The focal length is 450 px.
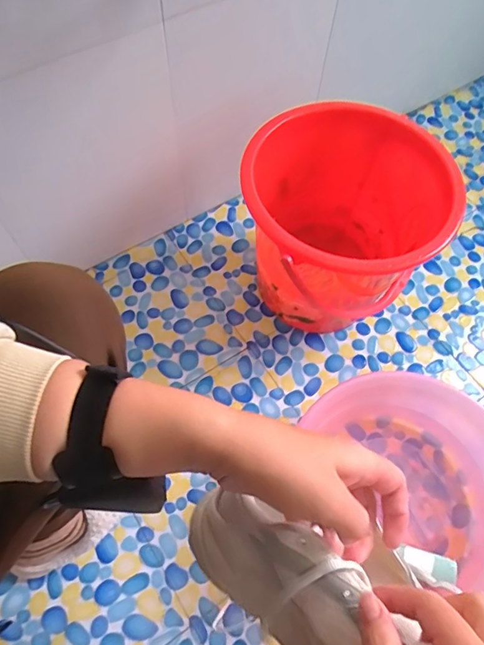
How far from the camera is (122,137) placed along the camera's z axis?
700mm

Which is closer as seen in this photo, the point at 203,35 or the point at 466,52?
the point at 203,35

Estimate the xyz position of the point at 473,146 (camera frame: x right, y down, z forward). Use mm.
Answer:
(545, -415, 1066)

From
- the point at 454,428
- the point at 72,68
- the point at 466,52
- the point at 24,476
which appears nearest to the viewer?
the point at 24,476

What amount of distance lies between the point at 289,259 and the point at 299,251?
1.7cm

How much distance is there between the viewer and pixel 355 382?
673 mm

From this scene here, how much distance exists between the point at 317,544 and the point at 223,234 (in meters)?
0.72

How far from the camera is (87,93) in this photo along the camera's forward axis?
1.941ft

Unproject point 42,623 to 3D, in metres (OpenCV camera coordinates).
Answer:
(-0.273, 0.411, 0.617)

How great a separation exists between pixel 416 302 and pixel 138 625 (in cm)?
71.1

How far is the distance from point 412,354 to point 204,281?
1.357ft

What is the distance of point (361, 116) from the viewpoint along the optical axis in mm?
690

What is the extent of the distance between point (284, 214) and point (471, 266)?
39.8 centimetres

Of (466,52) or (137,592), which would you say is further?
(466,52)

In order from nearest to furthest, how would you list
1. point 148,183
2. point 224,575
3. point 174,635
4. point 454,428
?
1. point 224,575
2. point 174,635
3. point 454,428
4. point 148,183

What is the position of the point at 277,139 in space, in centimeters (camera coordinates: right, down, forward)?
(5.4, -28.2, 69.7)

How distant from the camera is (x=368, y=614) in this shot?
25.5 centimetres

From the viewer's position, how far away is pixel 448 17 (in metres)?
0.94

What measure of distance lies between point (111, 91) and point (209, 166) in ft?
0.90

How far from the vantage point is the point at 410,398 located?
2.318 ft

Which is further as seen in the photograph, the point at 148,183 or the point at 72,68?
the point at 148,183

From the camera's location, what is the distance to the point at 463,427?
2.368 ft

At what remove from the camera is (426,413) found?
734mm
